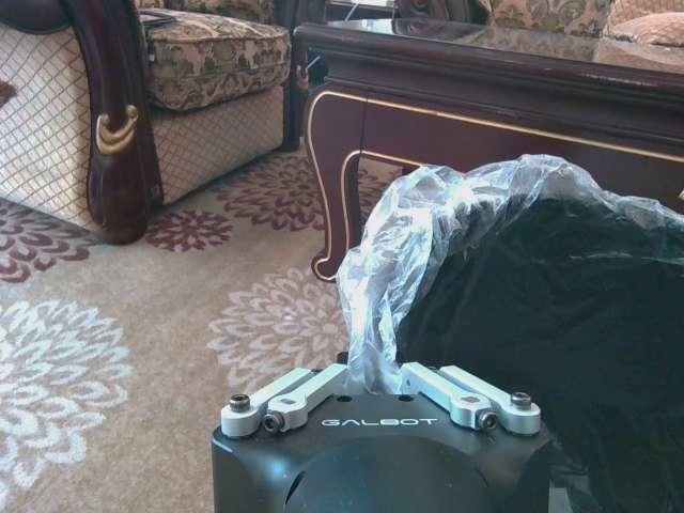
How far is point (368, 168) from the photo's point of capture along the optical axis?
5.161 ft

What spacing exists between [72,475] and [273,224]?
2.435 ft

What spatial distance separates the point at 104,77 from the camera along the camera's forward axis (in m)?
0.83

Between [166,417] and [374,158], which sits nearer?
[166,417]

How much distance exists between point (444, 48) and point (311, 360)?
551 mm

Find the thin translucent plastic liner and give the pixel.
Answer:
(448,219)

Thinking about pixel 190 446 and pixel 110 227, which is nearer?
pixel 190 446

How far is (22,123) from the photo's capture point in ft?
2.90

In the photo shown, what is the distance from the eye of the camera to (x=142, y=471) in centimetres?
56.4

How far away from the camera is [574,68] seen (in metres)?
0.56

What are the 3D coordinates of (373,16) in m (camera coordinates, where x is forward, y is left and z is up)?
(1.844, -0.132, 1.084)

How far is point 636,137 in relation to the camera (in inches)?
23.53

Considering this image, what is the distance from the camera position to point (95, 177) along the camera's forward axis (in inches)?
34.89

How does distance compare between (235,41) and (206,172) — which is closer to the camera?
(235,41)

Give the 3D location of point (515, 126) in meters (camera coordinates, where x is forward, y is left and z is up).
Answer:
(0.654, -0.268, 0.212)

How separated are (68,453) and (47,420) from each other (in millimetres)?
75

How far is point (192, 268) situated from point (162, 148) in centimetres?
32.3

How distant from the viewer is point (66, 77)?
2.627ft
